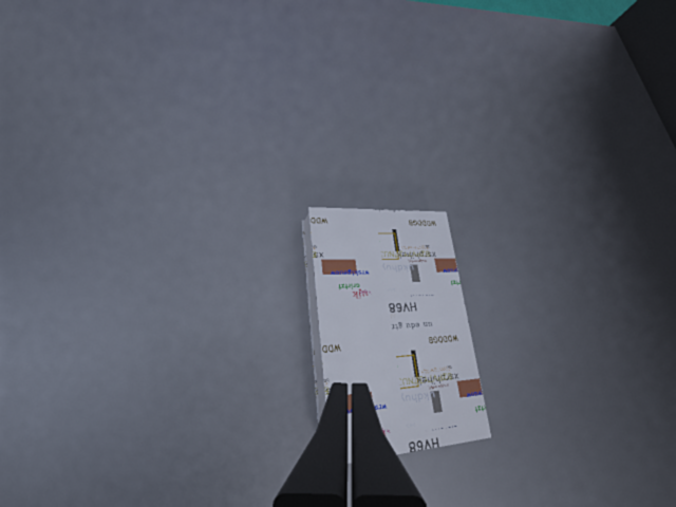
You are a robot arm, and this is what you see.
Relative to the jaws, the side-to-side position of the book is 1.4 in to the right.
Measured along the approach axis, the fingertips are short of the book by 6.4 in.
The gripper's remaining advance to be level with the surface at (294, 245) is 7.7 in.
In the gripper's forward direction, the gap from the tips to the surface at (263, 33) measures 11.4 in.
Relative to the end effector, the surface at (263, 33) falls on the left.
